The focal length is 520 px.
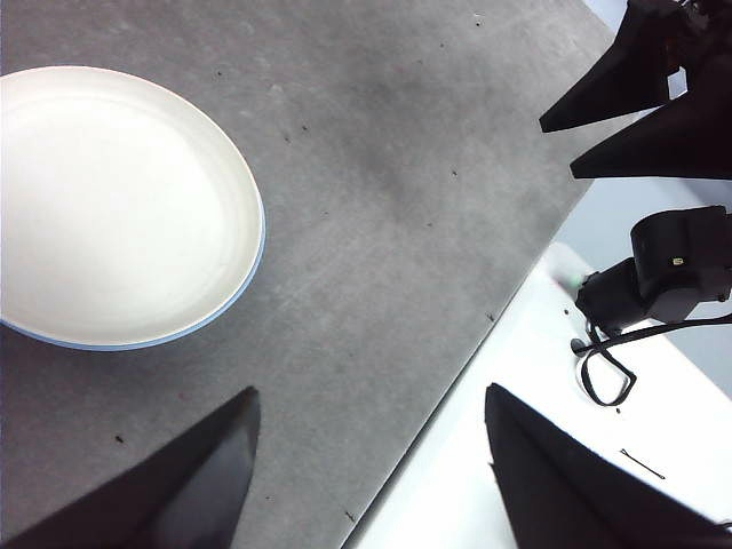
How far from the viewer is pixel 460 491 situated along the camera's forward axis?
402mm

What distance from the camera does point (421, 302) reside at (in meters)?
0.460

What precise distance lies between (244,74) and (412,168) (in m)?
0.179

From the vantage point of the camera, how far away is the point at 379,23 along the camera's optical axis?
59.2 centimetres

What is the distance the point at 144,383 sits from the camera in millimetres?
335

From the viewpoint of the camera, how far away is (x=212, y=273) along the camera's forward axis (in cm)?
32.9

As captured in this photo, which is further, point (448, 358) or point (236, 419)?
point (448, 358)

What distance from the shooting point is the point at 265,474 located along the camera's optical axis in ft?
1.133

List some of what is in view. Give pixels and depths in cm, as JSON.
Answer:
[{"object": "white plate", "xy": [116, 206], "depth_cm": 33.4}]

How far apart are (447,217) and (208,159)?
24.7cm

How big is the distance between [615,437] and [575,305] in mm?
132

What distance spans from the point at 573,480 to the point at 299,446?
30.8 centimetres

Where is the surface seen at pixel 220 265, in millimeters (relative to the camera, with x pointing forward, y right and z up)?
(331, -98, 6)

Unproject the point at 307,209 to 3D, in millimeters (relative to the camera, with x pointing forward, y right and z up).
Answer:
(444, -58, 56)

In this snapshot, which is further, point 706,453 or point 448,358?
point 706,453

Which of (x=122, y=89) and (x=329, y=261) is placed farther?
(x=329, y=261)

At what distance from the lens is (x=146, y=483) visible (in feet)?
0.264

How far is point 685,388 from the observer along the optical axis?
56.5 centimetres
